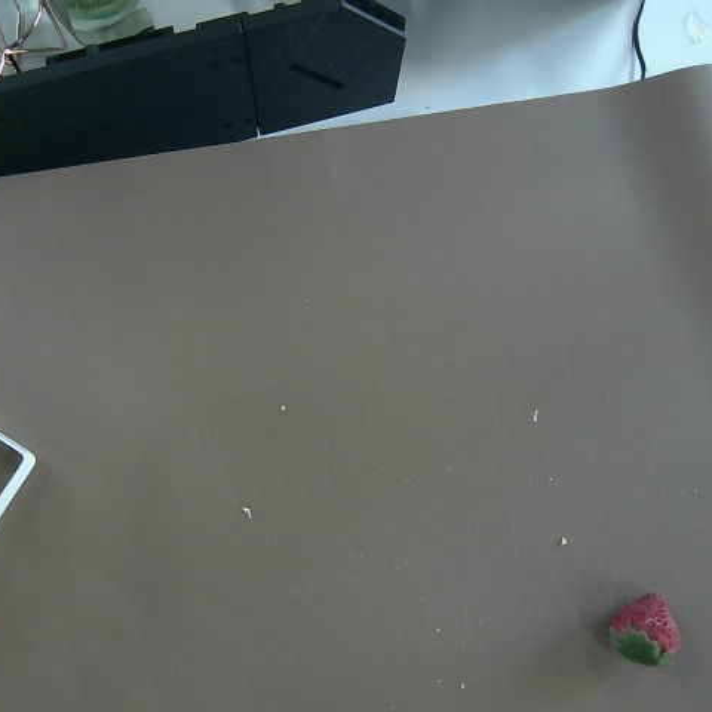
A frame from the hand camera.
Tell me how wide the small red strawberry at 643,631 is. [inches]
Maybe 1.3 inches.
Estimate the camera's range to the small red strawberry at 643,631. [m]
Roughly 0.346 metres from the viewpoint.
